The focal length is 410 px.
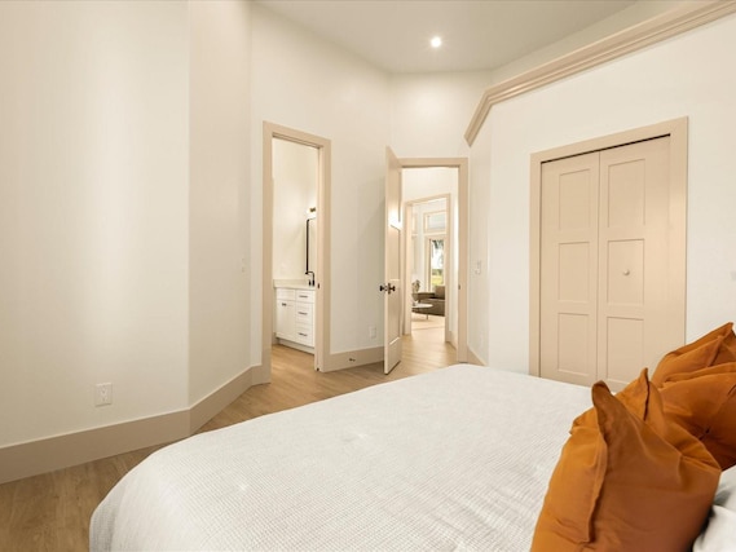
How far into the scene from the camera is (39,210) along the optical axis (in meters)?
2.07

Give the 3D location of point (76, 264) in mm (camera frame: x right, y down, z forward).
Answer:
(-1561, -62, 2176)

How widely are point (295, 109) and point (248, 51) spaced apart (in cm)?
61

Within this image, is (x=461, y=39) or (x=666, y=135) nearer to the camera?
(x=666, y=135)

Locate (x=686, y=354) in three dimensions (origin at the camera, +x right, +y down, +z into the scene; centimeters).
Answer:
(88, 22, 114)

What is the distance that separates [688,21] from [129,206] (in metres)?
3.40

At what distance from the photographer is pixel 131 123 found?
233cm

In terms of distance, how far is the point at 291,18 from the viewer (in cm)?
381

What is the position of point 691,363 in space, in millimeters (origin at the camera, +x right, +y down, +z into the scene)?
(859, 234, 1086)

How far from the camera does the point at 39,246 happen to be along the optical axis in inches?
81.7

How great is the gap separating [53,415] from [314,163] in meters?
4.74

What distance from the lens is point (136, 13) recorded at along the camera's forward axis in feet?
7.67

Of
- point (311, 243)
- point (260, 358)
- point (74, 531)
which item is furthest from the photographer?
point (311, 243)

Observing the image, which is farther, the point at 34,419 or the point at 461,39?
the point at 461,39

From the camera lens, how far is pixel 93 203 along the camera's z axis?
2221 millimetres

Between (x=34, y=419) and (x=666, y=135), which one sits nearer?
(x=34, y=419)

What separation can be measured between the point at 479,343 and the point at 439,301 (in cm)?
547

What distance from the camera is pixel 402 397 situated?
1.47 metres

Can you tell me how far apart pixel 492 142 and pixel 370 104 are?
1.65m

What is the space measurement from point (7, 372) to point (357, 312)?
2.92 m

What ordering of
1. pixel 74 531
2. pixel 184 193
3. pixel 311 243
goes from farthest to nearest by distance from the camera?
pixel 311 243
pixel 184 193
pixel 74 531

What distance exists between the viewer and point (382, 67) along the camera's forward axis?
4665mm

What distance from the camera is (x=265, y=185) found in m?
3.64
